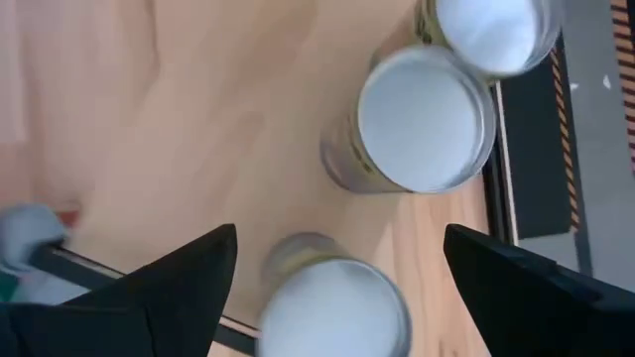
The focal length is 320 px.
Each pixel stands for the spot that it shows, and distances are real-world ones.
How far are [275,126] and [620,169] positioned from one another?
1.706m

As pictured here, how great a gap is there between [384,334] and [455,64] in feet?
0.444

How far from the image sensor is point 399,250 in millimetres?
399

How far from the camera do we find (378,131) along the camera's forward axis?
0.497 ft

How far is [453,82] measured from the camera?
15.9cm

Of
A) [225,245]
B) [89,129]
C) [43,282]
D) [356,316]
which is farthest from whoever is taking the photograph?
[89,129]

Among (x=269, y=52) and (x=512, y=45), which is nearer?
(x=512, y=45)

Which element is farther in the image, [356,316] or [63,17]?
[63,17]

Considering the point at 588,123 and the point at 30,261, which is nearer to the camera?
the point at 30,261

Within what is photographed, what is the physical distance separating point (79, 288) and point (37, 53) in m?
0.267

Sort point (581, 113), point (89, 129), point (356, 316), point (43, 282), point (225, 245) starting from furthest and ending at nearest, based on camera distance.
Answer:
point (581, 113) > point (89, 129) > point (43, 282) > point (356, 316) > point (225, 245)

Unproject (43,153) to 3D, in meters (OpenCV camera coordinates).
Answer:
(-0.298, -0.031, 0.349)

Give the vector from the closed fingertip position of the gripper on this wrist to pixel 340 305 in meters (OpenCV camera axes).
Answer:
(0.001, 0.038, 0.037)

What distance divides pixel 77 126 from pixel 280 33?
0.823 feet

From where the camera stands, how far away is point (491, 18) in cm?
16.3

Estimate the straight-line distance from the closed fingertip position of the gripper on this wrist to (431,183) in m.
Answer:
0.066

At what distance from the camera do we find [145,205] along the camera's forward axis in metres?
0.296

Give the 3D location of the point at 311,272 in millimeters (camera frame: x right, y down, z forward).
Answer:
(-2, 40, 143)

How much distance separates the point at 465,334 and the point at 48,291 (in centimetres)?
45.2

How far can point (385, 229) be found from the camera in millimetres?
298

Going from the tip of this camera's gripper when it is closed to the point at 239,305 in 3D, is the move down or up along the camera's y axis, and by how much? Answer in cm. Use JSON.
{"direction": "down", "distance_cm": 7.8}

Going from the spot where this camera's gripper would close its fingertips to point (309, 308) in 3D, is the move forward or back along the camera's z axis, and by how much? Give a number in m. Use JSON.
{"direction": "forward", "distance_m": 0.034}

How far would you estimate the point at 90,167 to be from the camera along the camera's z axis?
1.162 feet

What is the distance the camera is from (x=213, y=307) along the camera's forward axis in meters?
0.087

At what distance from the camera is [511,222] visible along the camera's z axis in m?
0.412

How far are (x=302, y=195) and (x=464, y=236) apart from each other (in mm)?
181

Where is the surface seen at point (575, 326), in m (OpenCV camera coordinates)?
(0.049, 0.027, 0.060)
